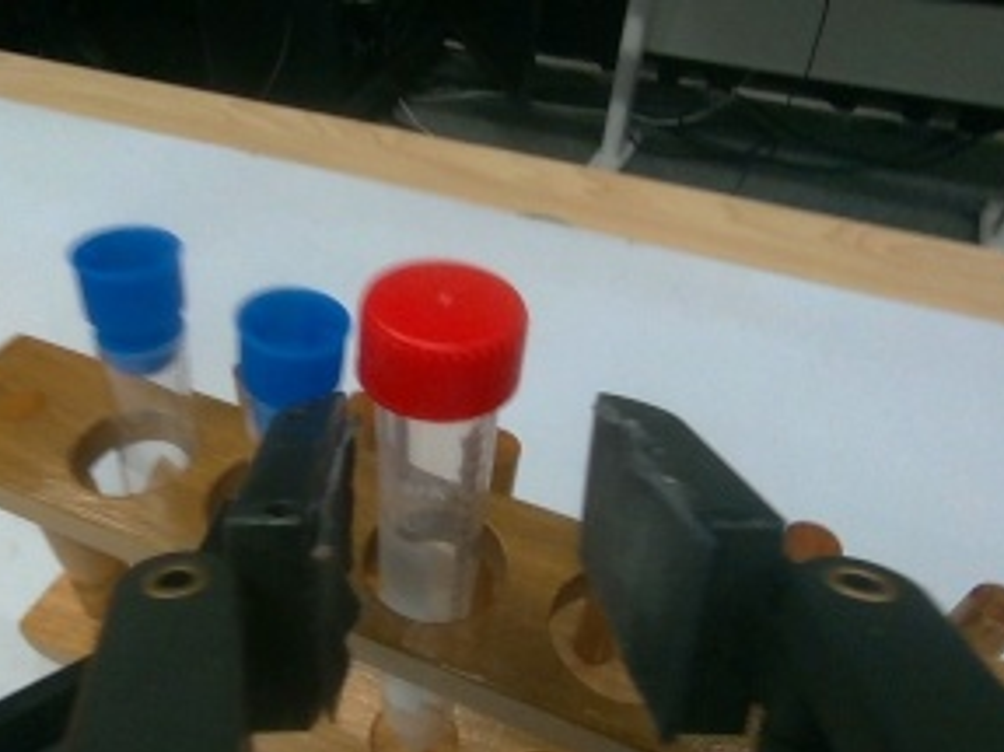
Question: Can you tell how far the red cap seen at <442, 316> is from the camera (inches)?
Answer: about 3.5 in

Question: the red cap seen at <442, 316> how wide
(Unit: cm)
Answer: about 1.9 cm

